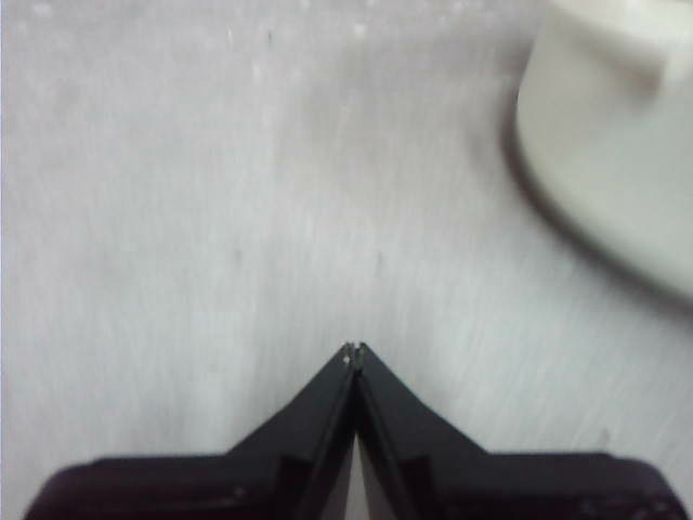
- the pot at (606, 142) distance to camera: 20.6 cm
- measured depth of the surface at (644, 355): 22.1 cm
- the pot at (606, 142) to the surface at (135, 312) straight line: 22.2 cm
